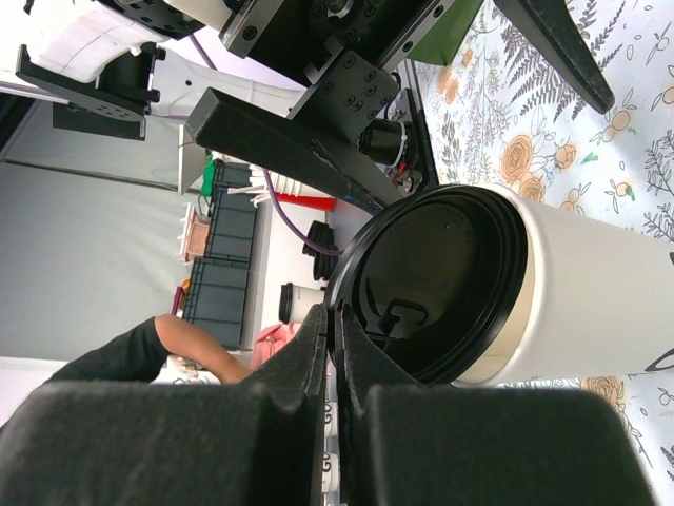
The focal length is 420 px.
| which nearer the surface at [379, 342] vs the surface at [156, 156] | The surface at [379, 342] |
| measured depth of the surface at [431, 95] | 53 cm |
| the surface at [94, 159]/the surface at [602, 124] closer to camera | The surface at [602, 124] |
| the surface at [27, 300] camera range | 239 cm |
